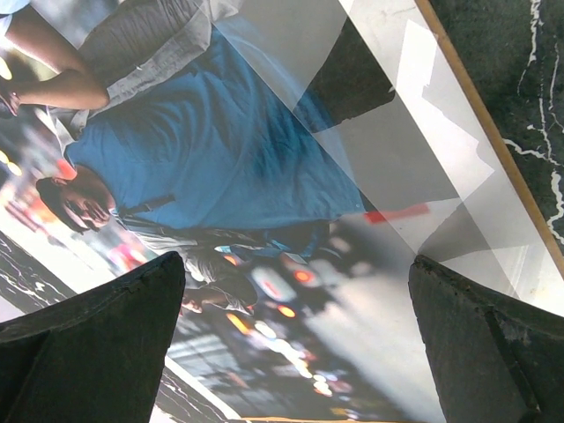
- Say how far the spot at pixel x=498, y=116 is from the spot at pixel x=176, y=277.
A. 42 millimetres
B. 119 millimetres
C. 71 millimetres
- B. 119 millimetres
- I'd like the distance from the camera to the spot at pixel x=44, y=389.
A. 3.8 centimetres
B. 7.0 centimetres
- B. 7.0 centimetres
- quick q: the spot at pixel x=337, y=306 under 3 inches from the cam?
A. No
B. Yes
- A. No
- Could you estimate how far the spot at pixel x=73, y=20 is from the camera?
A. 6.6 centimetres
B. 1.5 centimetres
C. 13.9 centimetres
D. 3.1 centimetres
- C. 13.9 centimetres
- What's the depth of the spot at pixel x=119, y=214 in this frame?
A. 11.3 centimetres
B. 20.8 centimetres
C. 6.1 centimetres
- B. 20.8 centimetres
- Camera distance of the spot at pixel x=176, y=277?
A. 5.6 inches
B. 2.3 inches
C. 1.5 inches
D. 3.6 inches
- A. 5.6 inches
